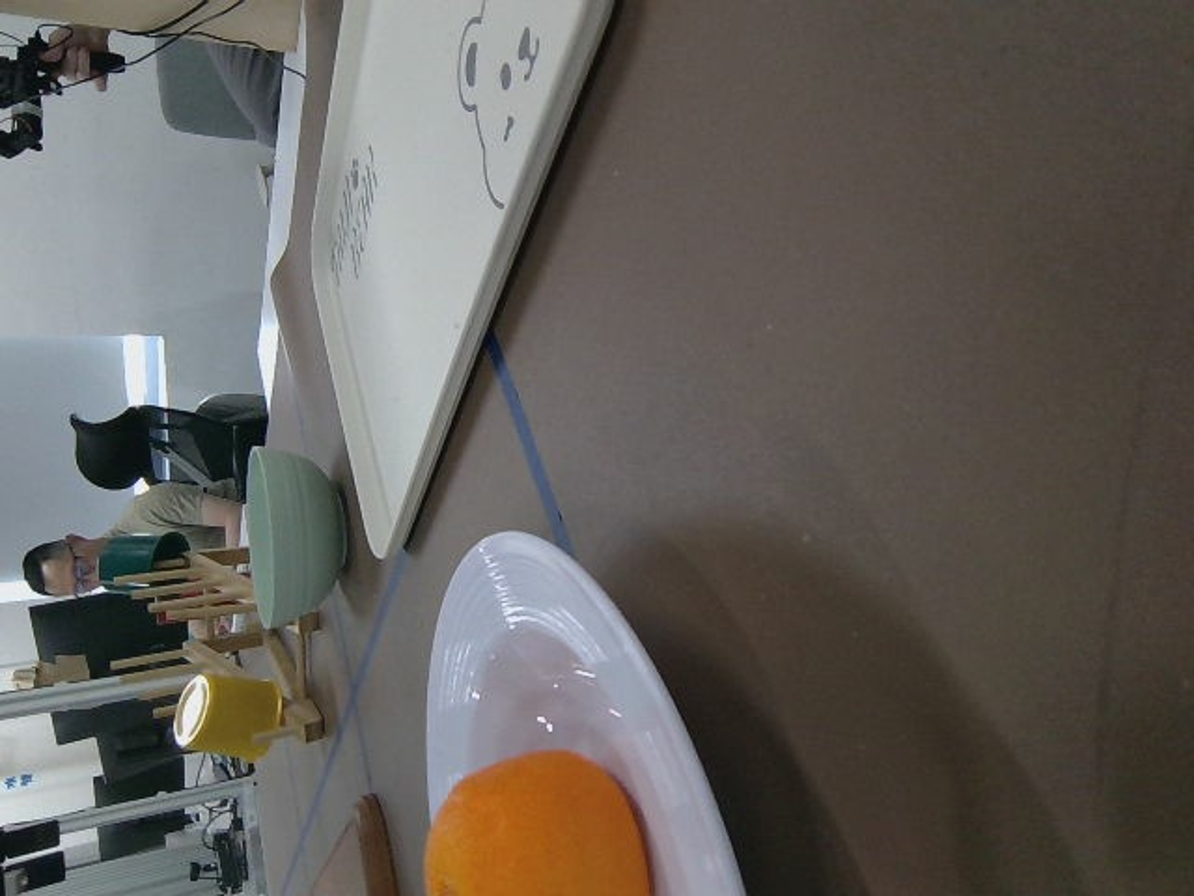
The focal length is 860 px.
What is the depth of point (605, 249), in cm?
27.1
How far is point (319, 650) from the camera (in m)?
0.760
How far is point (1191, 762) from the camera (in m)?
0.126
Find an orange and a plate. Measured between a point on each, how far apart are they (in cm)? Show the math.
Orange: pixel (541, 822), depth ≈ 23.7 cm
Plate: pixel (541, 667), depth ≈ 28.2 cm
Gap in the image plane ≈ 3.1 cm
Depth gap = 28.2 − 23.7 = 4.5 cm
Straight-line distance = √(gap in the image plane² + depth gap²) = √(3.1² + 4.5²) = 5.5 cm
